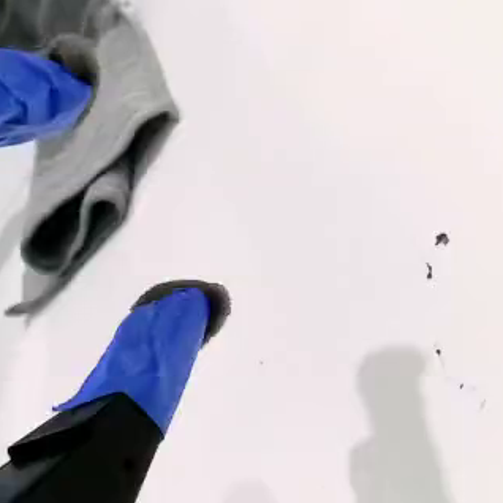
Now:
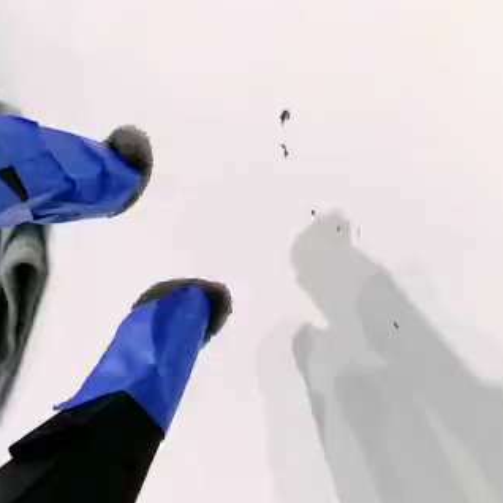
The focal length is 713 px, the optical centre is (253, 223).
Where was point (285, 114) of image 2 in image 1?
[442, 237]
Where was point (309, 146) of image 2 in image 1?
[457, 284]
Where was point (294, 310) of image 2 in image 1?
[382, 428]
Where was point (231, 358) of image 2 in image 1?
[297, 428]
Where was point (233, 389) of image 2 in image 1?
[288, 458]
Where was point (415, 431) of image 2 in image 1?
out of view
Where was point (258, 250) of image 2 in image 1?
[364, 347]
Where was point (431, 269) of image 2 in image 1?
out of view
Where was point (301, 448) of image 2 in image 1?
out of view
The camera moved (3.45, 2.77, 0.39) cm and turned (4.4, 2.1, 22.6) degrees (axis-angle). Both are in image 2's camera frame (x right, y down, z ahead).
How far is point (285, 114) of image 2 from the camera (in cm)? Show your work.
In image 1: (442, 237)
Lens distortion: small
With the camera's turn undone = (442, 237) rotated by (-4.4, -2.1, -22.6) degrees = (417, 222)
Parallax in x = 417 - 285 = 132 px
Pixels from centre = 417 - 253 = 164 px
Depth = (focal length * move right - pixels from centre * move ahead) / parallax = (713 * 3.45 - 164 * 0.39) / 132 = (2459.85 - 63.96) / 132 = 2395.89 / 132 = 18.2 cm
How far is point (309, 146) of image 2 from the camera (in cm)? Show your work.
In image 1: (457, 284)
Lens distortion: small
With the camera's turn undone = (457, 284) rotated by (-4.4, -2.1, -22.6) degrees = (449, 259)
Parallax in x = 449 - 309 = 140 px
Pixels from centre = 449 - 253 = 196 px
Depth = (focal length * move right - pixels from centre * move ahead) / parallax = (713 * 3.45 - 196 * 0.39) / 140 = (2459.85 - 76.44) / 140 = 2383.41 / 140 = 17.0 cm
